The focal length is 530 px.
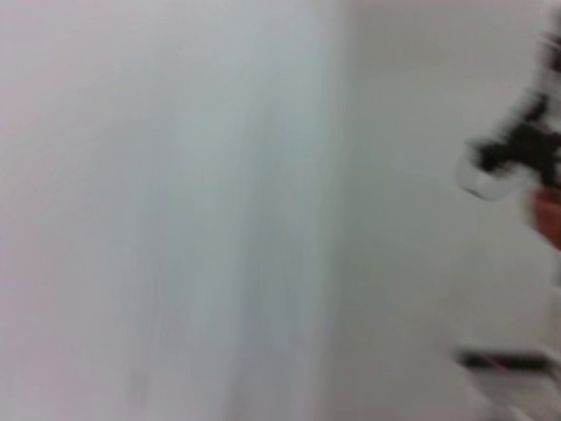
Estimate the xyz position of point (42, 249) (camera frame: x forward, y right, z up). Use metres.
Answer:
(0.543, -0.233, -0.037)

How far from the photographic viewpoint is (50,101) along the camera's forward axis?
0.54 metres

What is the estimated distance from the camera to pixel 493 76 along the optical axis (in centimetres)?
164.3

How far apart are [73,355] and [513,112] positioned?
147.4cm

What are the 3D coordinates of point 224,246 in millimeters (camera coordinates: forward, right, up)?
(912, -85, -57)

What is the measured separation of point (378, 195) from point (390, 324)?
0.41m

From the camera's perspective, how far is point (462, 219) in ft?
5.48

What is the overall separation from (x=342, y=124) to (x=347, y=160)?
157 mm

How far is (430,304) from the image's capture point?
166.9 centimetres

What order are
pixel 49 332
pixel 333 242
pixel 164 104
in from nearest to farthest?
pixel 49 332 → pixel 164 104 → pixel 333 242

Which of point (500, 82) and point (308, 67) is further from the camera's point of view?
point (500, 82)

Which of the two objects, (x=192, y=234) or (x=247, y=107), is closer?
(x=192, y=234)

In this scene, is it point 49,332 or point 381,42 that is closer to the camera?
point 49,332

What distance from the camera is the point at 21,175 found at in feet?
1.69

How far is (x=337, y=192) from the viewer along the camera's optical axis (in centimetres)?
158.4

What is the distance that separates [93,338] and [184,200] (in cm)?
24.3

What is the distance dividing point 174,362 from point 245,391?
29.5cm

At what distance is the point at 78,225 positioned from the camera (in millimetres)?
587

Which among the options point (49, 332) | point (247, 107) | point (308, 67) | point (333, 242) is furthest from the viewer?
point (333, 242)

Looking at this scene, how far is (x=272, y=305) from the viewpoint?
3.734ft

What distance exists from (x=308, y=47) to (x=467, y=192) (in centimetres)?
74.5

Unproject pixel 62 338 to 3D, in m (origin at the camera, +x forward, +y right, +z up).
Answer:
(0.574, -0.226, -0.134)

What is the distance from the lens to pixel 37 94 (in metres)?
0.53
